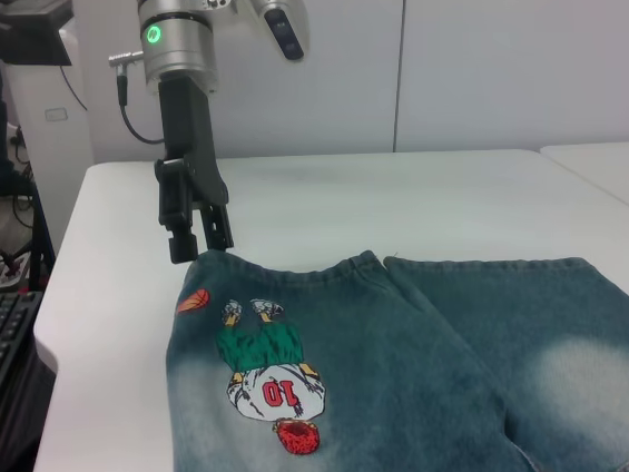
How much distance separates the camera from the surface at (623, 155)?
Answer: Its depth is about 87.7 cm.
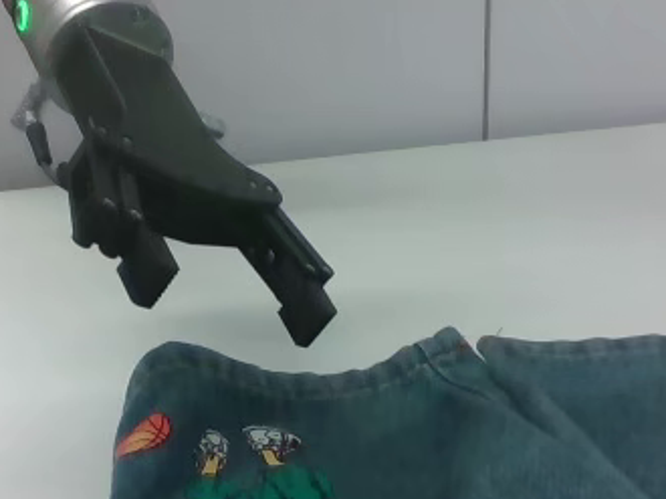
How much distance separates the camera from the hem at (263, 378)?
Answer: Its depth is about 56.3 cm.
